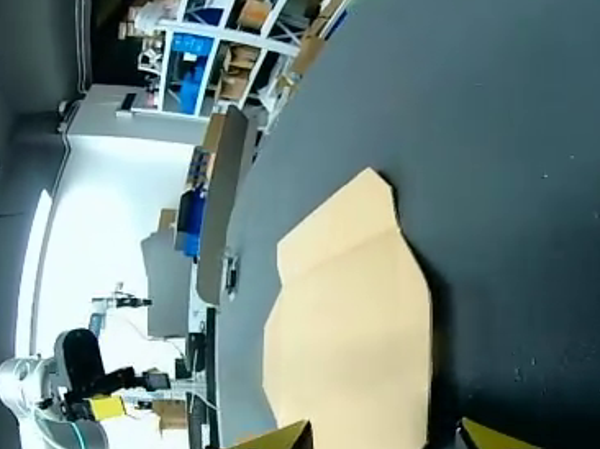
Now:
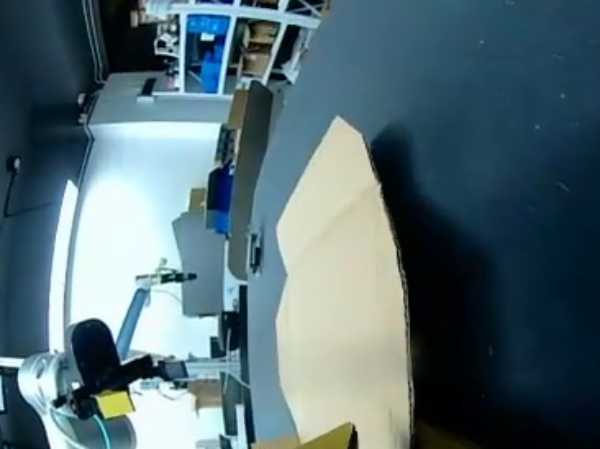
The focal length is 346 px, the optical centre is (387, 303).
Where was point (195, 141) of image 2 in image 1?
[168, 161]
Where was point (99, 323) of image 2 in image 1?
[87, 332]
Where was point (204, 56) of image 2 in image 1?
[184, 76]
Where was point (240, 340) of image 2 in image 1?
[206, 361]
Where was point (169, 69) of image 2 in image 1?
[150, 86]
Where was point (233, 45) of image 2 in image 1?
[214, 67]
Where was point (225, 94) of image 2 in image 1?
[201, 116]
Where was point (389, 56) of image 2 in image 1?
[366, 120]
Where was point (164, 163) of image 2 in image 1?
[137, 180]
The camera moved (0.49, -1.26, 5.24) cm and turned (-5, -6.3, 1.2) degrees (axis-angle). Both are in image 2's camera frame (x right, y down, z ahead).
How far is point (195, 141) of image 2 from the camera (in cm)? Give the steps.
Match in image 1: (168, 161)
Lens distortion: too large to triangulate
Estimated depth ≈ 295.5 cm
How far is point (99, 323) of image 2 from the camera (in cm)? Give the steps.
Match in image 1: (87, 332)
Lens distortion: too large to triangulate
Estimated depth ≈ 31.4 cm
